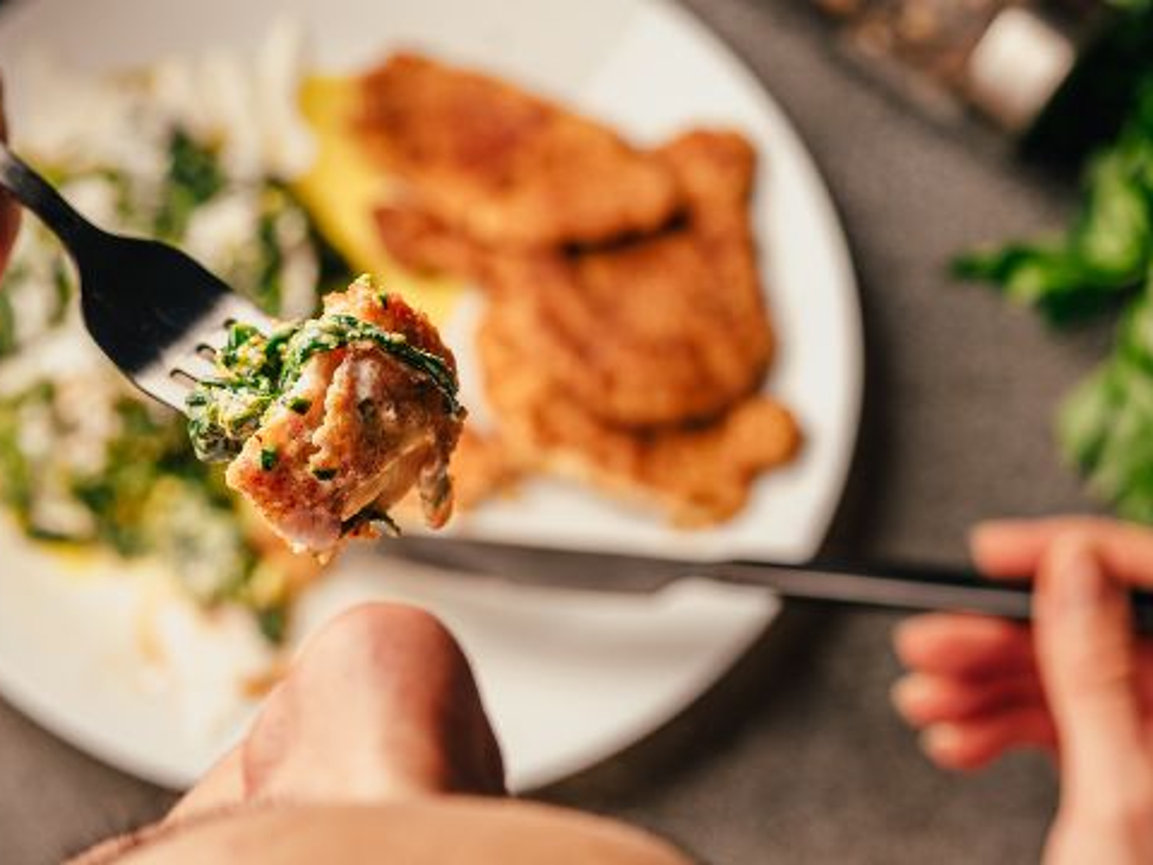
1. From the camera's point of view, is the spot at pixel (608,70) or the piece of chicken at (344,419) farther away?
The spot at pixel (608,70).
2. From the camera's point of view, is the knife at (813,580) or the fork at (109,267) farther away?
The knife.
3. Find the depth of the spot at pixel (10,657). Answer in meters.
0.584 m.
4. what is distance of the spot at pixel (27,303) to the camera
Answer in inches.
24.5 in.
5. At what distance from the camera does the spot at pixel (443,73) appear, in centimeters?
63.4 cm.
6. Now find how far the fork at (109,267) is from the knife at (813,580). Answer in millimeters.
210 mm.
